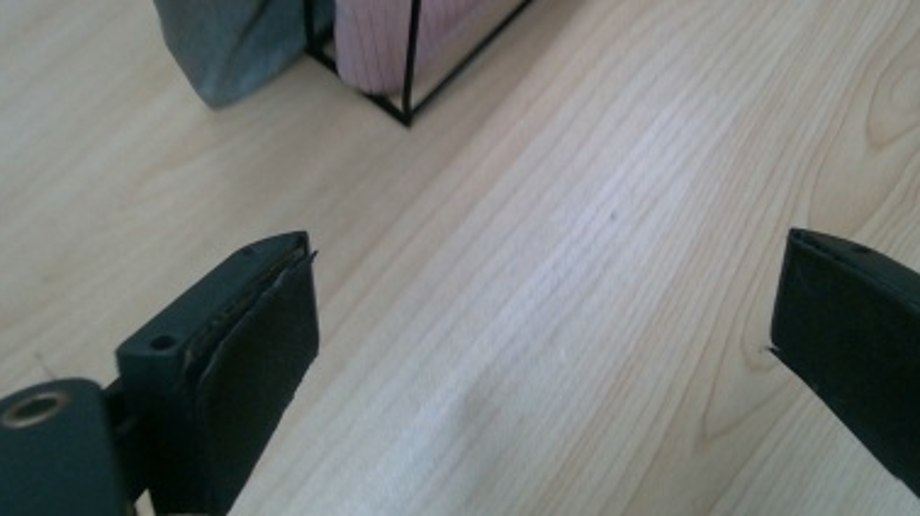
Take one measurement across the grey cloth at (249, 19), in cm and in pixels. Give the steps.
True size: about 5.9 cm
Edges: (161, 19), (303, 19)
Size in pixels = 303 - 161 = 142 px
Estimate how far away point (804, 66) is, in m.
0.213
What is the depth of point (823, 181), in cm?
19.3
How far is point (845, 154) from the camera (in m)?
0.196
